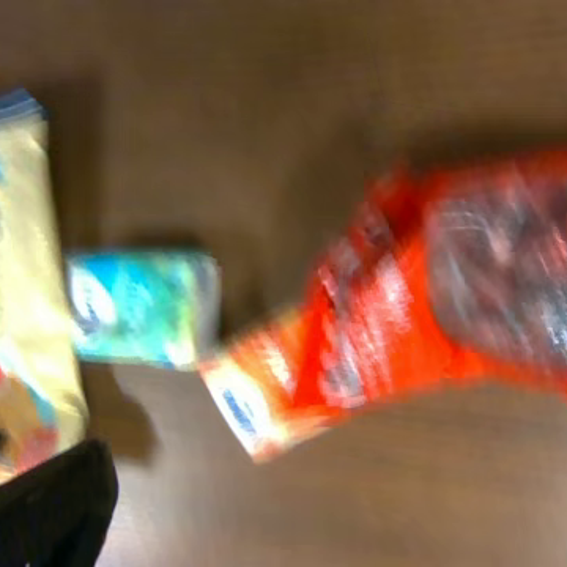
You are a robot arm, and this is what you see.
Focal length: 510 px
Check: the red foil snack bag at (481, 277) lies to the left of the end effector? -> no
Test item: indicate whether the packet at (145, 293) is located left or right of the gripper. -> left
